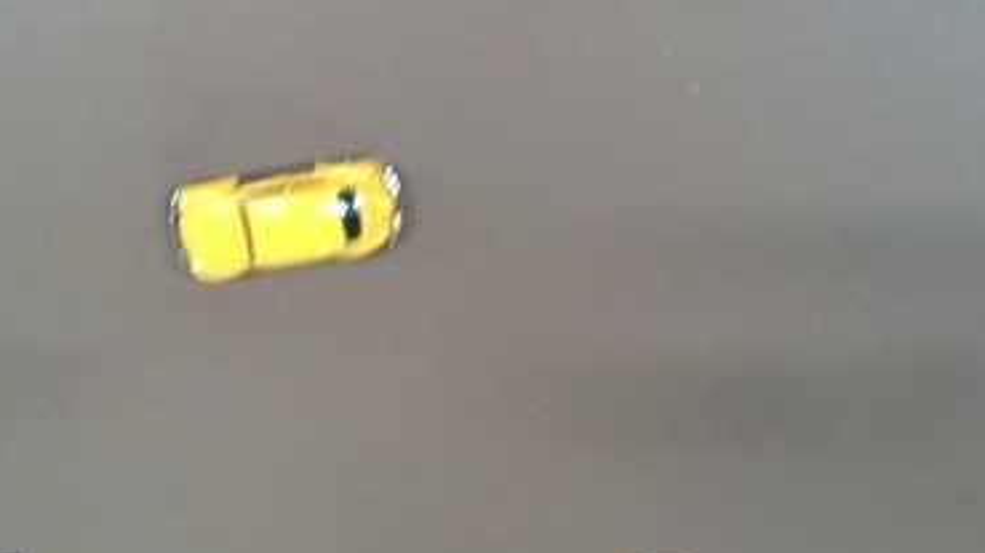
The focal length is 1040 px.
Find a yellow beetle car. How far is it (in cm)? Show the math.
Position in the image: (321, 212)
Opposite edges: (171, 237), (398, 200)
Apparent size = sqrt((398 - 171)**2 + (237 - 200)**2) = 230 px
True size ~ 11.2 cm
Distance = focal length * true size / apparent size = 1040 * 11.2 / 230 = 50.6 cm
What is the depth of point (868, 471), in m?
0.536
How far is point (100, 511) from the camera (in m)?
0.549
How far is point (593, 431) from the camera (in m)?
0.535
